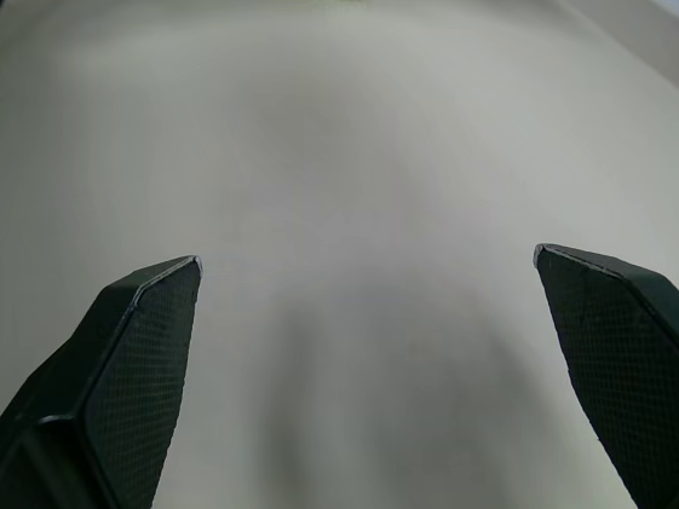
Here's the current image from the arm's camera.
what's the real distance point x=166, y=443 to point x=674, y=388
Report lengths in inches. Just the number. 3.0
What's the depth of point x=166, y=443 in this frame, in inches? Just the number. 3.1
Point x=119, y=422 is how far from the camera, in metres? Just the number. 0.063
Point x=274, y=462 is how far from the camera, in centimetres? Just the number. 14.8
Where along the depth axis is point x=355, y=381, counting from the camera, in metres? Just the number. 0.172
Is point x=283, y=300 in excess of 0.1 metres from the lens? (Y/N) Y
